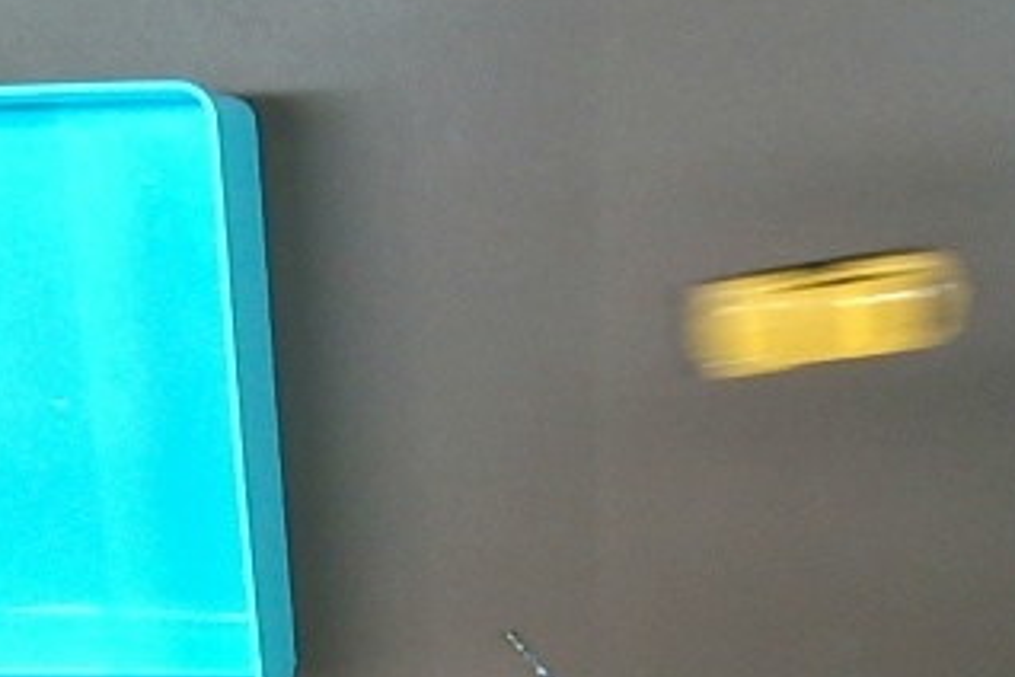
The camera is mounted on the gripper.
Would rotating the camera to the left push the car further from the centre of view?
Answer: Yes.
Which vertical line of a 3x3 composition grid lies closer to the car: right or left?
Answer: Right.
